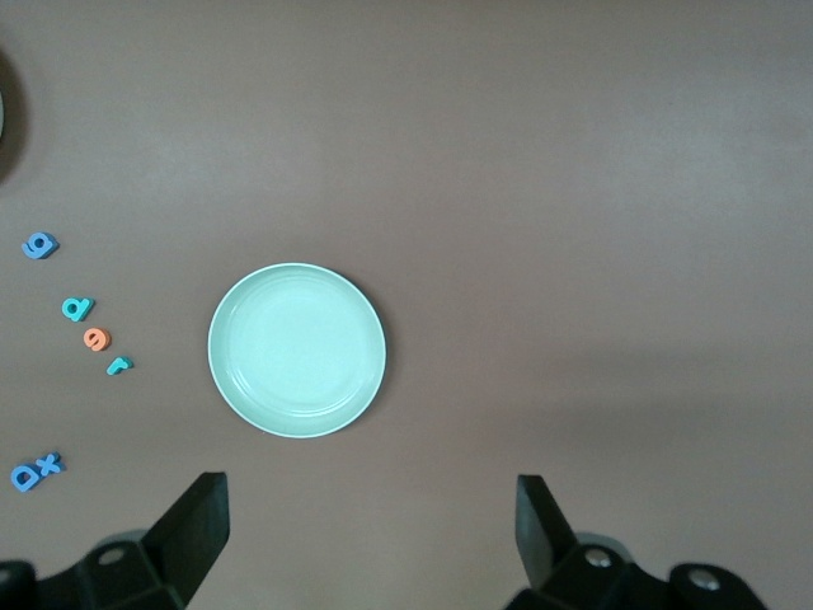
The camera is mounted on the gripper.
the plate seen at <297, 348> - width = 7.8 in
